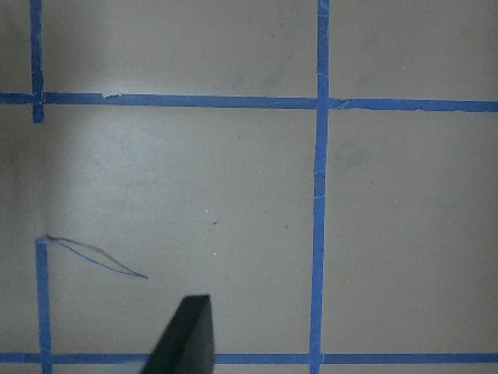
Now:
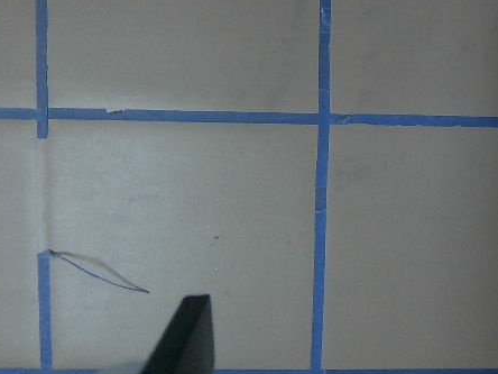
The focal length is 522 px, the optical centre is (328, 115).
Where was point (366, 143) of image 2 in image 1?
[365, 128]
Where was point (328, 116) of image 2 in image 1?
[326, 100]
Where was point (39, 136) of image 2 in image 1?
[35, 121]
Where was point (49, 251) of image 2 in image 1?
[47, 236]
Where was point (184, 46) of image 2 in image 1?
[181, 30]
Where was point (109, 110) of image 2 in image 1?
[105, 95]
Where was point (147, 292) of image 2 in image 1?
[145, 277]
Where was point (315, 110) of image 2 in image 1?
[314, 95]
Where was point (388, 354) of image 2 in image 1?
[387, 339]
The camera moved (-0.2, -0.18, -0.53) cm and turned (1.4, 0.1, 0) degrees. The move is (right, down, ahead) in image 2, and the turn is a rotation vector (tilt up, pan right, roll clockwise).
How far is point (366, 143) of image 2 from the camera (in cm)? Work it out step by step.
In image 1: (365, 128)
Lens distortion: small
Corrected for the turn = (365, 128) rotated by (-1.4, -0.1, 0) degrees = (364, 141)
Disparity in x = 364 − 366 = -2 px, too small to triangulate
Estimated depth ≈ 47.4 cm
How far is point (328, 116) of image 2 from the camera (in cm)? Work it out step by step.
In image 1: (326, 100)
Lens distortion: small
Corrected for the turn = (326, 100) rotated by (-1.4, -0.1, 0) degrees = (325, 113)
Disparity in x = 325 − 328 = -3 px, too small to triangulate
Estimated depth ≈ 47.0 cm
